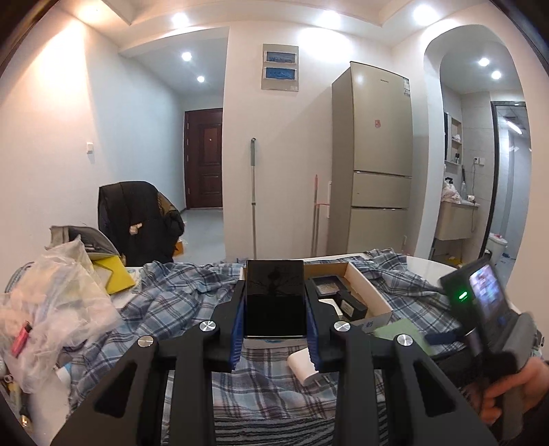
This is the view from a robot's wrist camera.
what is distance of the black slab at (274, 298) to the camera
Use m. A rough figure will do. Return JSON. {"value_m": 0.1}
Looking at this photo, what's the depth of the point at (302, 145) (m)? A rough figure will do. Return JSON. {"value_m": 1.7}
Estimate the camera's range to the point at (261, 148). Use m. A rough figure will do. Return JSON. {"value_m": 1.7}
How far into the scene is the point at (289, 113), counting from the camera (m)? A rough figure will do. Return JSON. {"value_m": 1.6}
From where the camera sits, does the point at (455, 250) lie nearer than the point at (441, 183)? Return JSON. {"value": false}
